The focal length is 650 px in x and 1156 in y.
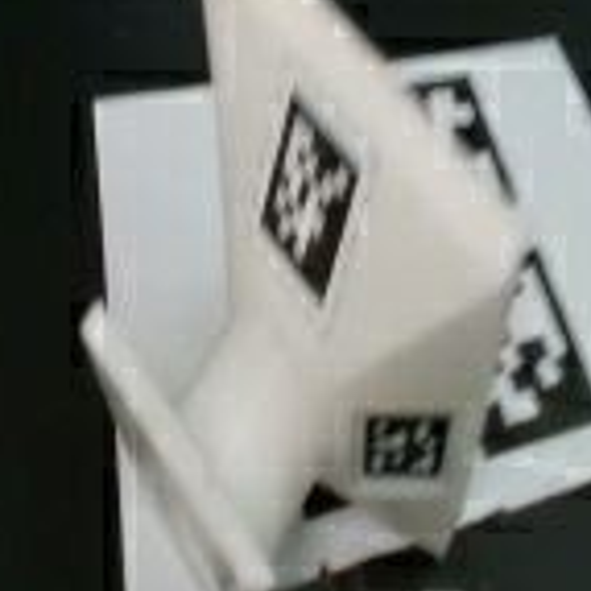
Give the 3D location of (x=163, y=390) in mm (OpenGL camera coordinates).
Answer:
(-42, -17, -206)

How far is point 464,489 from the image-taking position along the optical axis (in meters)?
0.17

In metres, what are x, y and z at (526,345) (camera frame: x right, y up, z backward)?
(0.082, -0.010, -0.231)

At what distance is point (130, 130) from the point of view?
252 millimetres

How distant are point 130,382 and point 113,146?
0.12m

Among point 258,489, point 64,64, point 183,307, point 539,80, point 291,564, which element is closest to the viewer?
point 258,489

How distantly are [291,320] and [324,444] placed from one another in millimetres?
20

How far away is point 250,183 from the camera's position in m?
0.16

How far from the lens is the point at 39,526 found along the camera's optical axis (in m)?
0.18

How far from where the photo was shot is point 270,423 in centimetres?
14.8

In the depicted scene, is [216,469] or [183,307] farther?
[183,307]

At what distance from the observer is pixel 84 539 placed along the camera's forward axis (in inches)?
7.25

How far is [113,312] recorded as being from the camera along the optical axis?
216mm

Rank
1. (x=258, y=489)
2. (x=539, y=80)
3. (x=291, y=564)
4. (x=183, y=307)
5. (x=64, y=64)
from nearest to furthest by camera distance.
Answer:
(x=258, y=489) < (x=291, y=564) < (x=183, y=307) < (x=64, y=64) < (x=539, y=80)

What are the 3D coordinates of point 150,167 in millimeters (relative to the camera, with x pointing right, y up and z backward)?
(-54, 27, -244)

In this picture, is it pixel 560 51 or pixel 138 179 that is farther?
pixel 560 51

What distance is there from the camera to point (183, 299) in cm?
22.1

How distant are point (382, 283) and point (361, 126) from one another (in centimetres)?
1.9

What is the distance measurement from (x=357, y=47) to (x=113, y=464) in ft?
0.34

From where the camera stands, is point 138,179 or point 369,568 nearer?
point 369,568

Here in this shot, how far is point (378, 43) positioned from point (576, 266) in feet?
0.33

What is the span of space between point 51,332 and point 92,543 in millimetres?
47

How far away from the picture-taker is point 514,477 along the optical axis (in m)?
0.21
